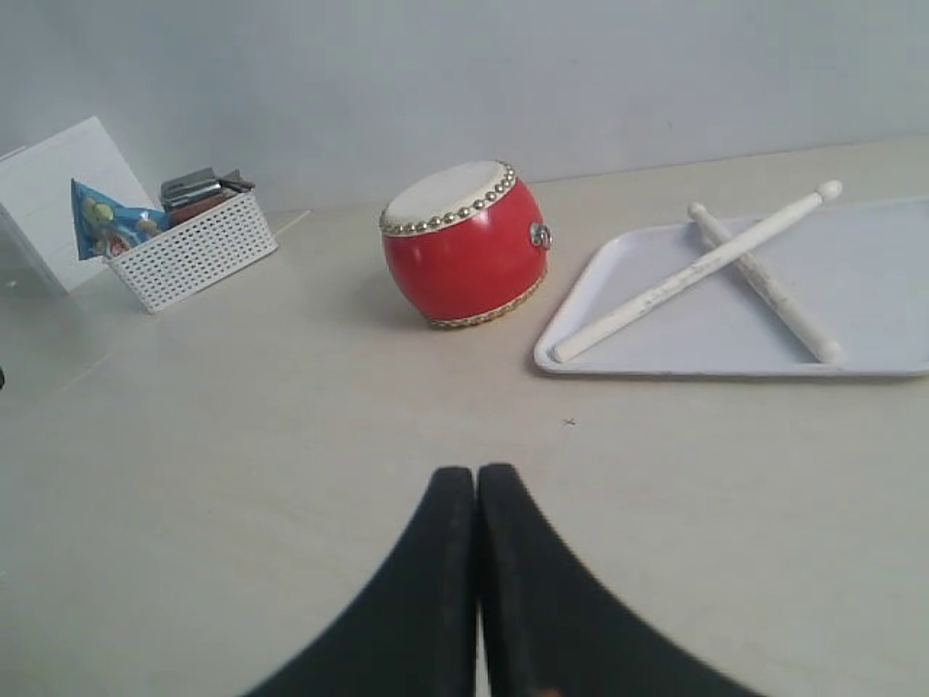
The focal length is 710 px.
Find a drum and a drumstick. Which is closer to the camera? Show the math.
Drum: pixel (466, 235), depth ≈ 56.6 cm
Drumstick: pixel (791, 214), depth ≈ 50.7 cm
Compare the depths: 50.7 < 56.6
Closer: drumstick
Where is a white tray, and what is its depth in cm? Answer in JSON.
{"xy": [852, 262], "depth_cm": 48.5}
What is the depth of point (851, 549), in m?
0.315
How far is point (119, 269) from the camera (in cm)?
96.7
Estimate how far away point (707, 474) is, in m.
0.381
